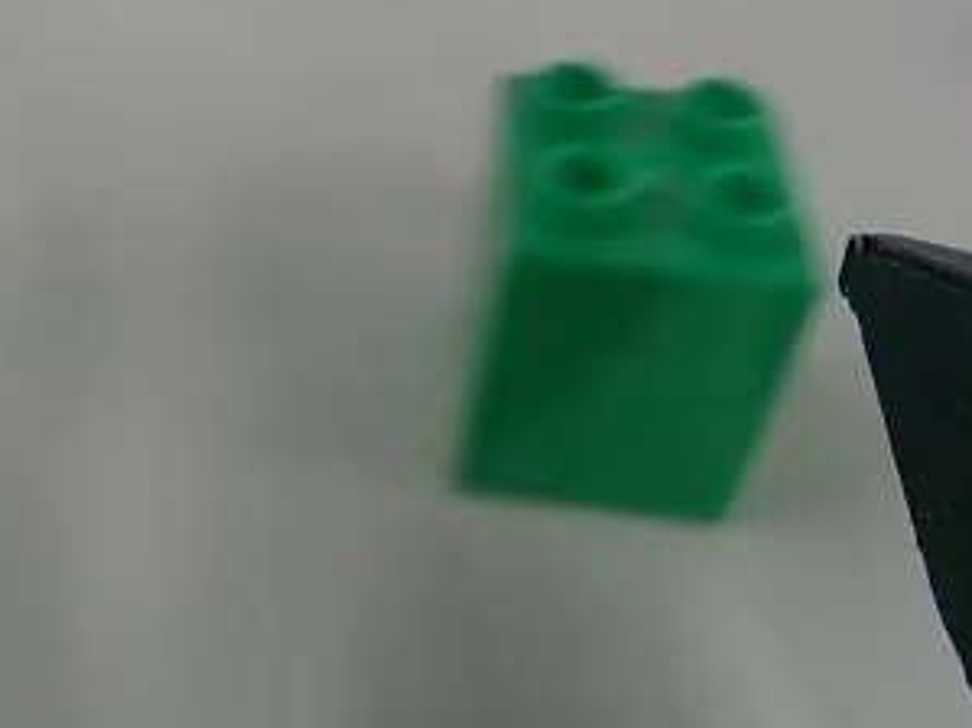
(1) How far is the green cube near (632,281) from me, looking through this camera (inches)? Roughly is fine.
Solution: 5
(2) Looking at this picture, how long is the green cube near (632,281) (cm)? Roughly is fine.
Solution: 5
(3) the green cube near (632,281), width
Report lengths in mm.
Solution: 30
